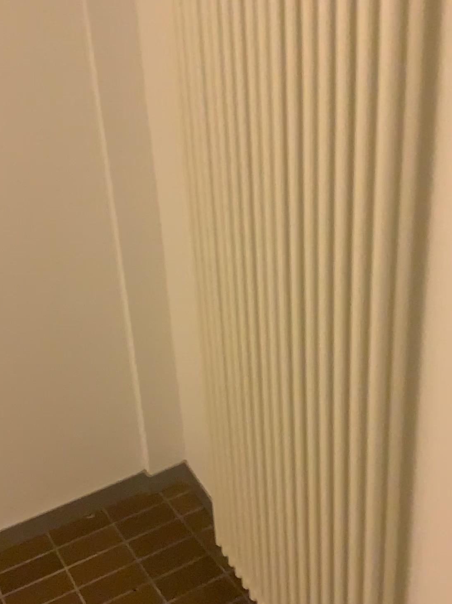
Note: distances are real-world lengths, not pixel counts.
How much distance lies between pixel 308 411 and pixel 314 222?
37cm

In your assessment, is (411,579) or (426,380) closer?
(426,380)

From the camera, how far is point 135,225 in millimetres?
2108

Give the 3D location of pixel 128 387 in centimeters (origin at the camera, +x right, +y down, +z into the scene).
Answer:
(-33, 29, 226)

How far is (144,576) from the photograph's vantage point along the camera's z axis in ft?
6.65

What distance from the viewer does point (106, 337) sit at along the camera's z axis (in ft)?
7.12

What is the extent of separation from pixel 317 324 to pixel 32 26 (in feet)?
3.98

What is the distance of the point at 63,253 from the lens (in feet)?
6.64

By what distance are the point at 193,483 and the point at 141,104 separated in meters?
1.33

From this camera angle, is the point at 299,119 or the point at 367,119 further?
the point at 299,119

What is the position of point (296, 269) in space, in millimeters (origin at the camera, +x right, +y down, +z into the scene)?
(122, -57, 1148)

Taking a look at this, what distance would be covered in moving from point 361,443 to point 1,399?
134 cm

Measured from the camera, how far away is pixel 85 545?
2.17m

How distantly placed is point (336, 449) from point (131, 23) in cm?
133

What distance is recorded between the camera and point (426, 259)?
0.96 m

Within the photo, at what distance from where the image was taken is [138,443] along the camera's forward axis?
236 centimetres

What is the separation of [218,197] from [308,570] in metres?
0.80

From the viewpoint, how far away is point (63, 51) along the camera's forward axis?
1.84 meters

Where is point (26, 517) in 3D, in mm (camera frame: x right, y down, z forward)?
(-679, 733, 2225)

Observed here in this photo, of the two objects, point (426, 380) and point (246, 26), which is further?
point (246, 26)

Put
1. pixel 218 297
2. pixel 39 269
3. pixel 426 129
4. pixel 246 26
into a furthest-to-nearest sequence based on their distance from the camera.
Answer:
pixel 39 269
pixel 218 297
pixel 246 26
pixel 426 129

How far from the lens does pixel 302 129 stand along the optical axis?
103cm

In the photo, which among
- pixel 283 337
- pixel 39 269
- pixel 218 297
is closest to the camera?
pixel 283 337
